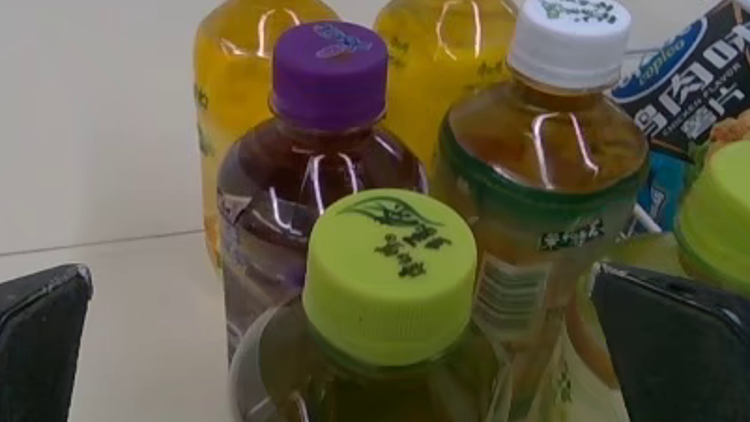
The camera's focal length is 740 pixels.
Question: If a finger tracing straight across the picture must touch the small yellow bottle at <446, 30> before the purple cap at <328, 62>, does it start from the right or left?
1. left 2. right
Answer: 2

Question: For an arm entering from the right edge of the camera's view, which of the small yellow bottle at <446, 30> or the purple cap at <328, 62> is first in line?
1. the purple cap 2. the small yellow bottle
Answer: 2

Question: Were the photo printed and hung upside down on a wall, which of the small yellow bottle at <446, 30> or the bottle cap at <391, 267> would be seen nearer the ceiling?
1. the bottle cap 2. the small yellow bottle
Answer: 1

